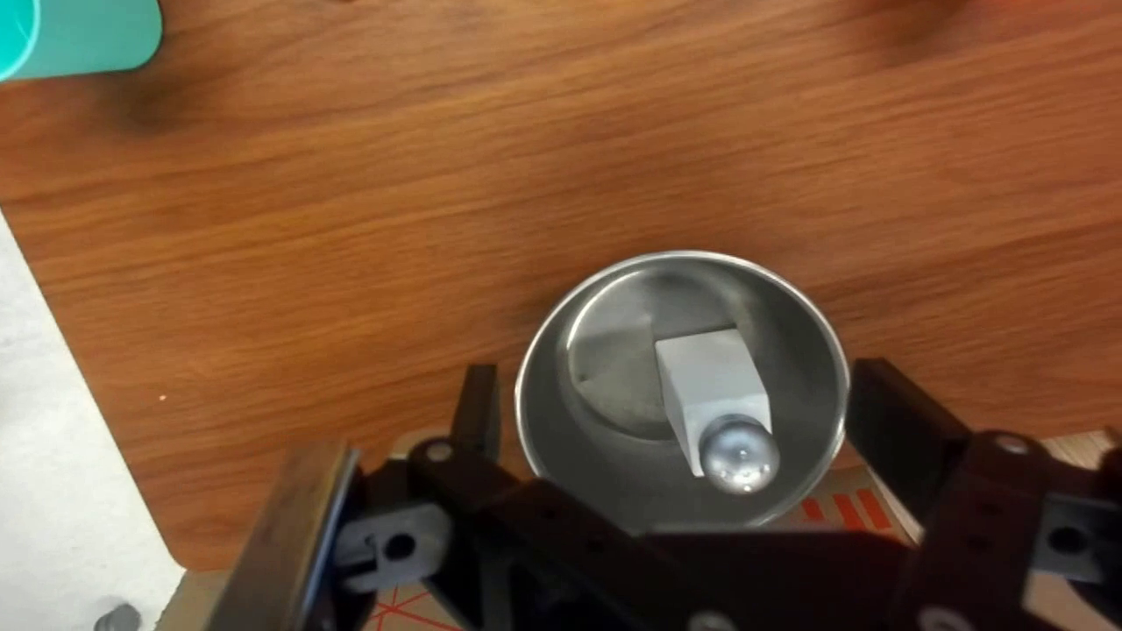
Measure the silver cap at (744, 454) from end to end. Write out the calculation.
True span ≈ 2.6 cm
Edges: (699, 454), (778, 454)
Apparent span = 778 − 699 = 79 px
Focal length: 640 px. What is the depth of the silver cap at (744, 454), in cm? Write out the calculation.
Depth = focal length × true span / apparent span = 640 × 2.6 / 79 = 21.1 cm
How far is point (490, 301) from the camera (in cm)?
27.3
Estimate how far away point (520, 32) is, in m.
0.238
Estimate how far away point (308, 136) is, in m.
0.254
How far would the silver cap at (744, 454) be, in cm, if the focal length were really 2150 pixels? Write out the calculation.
Depth = focal length × true span / apparent span = 2150 × 2.6 / 79 = 70.8 cm
